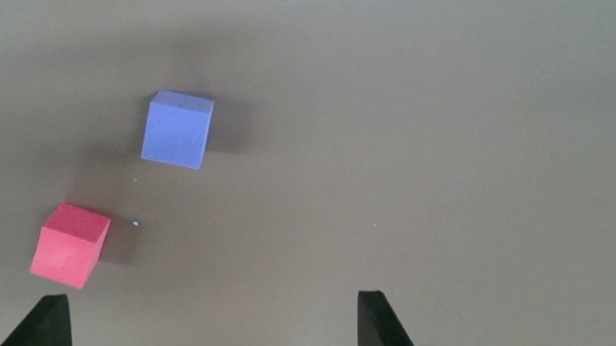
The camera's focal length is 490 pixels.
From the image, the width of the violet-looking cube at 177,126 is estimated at 6.1 centimetres.
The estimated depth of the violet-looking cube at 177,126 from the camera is 48.5 centimetres.
